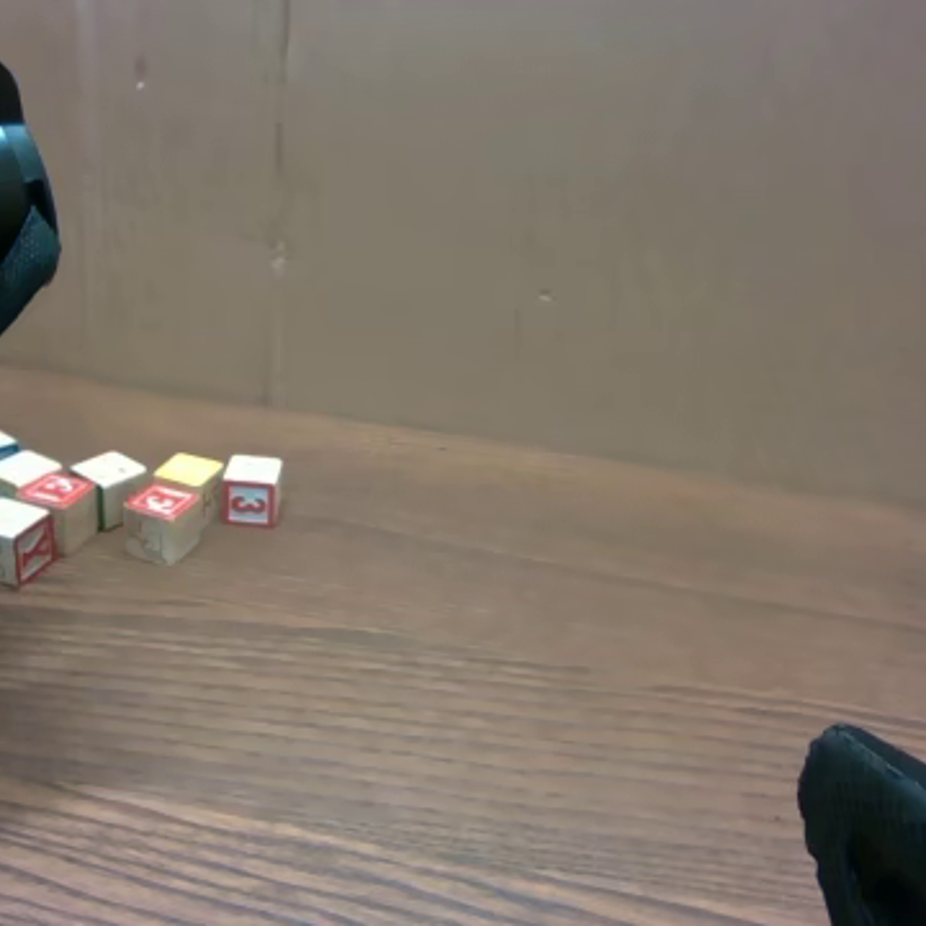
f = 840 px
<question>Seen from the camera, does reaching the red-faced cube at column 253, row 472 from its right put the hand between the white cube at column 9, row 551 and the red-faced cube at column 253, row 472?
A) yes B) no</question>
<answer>B)</answer>
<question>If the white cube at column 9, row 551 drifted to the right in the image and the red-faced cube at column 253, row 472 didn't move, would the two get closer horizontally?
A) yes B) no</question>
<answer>A)</answer>
